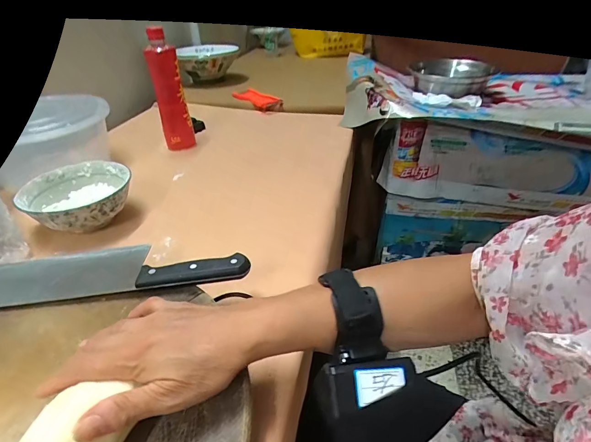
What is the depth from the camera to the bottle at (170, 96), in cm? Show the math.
Opposite edges: (153, 25), (182, 150)
Real size across the line of sight ≈ 25.7 cm
Apparent size = √((182 − 153)² + (150 − 25)²) = 128 px
Focal length ≈ 350 px
Distance = focal length × real size / apparent size = 350 × 25.7 / 128 = 70.3 cm
